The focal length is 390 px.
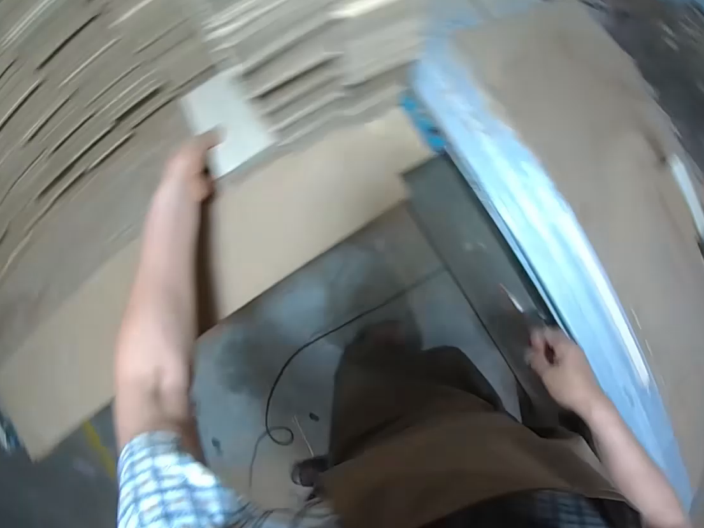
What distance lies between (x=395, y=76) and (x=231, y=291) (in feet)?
1.32

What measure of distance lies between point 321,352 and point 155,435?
3.927 ft

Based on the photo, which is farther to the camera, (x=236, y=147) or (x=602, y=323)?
(x=602, y=323)

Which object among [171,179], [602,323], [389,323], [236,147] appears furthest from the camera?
[389,323]

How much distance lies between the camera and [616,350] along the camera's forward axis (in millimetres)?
585

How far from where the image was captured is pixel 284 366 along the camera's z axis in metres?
1.44

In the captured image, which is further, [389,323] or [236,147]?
[389,323]

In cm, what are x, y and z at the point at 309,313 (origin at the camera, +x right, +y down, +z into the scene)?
(-15.9, 18.1, 143.3)

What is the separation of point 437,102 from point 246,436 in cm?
139.6

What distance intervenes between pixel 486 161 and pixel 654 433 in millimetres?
670

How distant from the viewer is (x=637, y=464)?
34.7 cm

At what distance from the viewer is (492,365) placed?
1389 mm

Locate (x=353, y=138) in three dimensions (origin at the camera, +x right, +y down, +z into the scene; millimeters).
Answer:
(0, -200, 602)

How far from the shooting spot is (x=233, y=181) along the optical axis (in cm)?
59.0

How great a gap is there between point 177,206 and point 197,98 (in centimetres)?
20.8

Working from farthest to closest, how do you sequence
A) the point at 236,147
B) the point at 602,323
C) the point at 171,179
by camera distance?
the point at 602,323 > the point at 236,147 > the point at 171,179

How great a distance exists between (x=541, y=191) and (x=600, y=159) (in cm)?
15.0

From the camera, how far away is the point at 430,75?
2.009 ft

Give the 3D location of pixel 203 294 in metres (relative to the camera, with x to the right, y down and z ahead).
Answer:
(-0.238, 0.049, 0.593)

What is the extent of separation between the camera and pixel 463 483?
0.21 m

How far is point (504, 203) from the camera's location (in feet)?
1.98

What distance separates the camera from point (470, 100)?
599 mm
